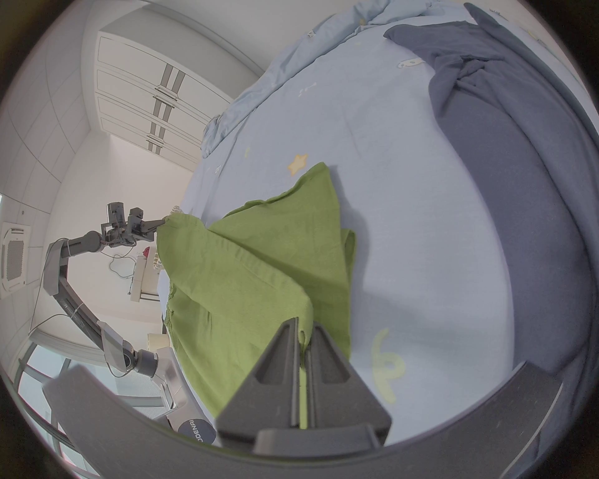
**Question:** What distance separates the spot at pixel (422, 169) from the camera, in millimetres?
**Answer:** 98 mm

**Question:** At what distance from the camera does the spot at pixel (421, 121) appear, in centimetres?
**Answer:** 10.4 cm

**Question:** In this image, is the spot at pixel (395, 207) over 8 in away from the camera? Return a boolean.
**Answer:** false

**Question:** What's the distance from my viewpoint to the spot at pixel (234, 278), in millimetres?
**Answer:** 165 mm

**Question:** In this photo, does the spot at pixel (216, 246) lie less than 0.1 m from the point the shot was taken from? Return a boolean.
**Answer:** false

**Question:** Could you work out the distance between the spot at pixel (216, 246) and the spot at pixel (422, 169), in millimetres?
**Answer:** 231 mm

